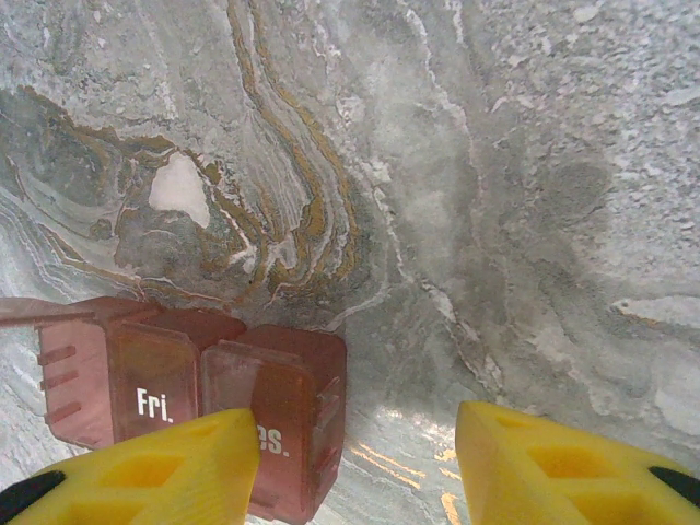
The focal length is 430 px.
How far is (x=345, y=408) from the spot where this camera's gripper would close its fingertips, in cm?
1.5

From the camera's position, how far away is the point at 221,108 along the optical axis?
10.9 centimetres

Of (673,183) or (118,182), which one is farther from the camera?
(118,182)

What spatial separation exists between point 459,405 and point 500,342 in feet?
0.058

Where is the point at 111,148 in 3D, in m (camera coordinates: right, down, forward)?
(-0.071, -0.034, 0.124)

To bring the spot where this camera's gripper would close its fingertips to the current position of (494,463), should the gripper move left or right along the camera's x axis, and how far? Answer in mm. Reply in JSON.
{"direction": "right", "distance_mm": 23}

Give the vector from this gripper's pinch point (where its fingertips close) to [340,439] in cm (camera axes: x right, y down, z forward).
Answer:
(-0.4, 0.9, 1.5)

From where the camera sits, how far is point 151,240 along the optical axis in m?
0.124

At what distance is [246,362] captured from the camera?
0.090 m

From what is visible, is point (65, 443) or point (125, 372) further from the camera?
point (65, 443)

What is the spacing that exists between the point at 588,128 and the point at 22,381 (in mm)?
197

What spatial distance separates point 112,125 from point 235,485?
4.09 inches

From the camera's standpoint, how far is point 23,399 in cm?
15.9

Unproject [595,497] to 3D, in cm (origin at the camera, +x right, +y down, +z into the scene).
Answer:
(3.4, 3.2, 5.8)

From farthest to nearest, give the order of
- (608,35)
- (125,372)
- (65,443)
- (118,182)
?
(65,443), (118,182), (125,372), (608,35)

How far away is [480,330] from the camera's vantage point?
0.311 feet

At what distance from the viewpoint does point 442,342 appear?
98mm

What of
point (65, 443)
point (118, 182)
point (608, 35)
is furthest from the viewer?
point (65, 443)

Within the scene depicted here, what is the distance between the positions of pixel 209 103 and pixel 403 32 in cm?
5.2

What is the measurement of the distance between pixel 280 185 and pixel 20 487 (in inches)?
2.95

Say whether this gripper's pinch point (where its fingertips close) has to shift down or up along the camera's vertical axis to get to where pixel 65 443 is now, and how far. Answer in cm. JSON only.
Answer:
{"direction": "down", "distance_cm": 3.0}

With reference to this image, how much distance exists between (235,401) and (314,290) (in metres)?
0.032

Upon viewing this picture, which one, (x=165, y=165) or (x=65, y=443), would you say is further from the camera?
(x=65, y=443)

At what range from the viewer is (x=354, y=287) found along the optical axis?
104 millimetres

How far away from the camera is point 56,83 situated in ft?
0.419

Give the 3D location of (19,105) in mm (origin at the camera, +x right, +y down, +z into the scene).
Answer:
(-106, -50, 135)

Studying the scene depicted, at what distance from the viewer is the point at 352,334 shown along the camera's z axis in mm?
106
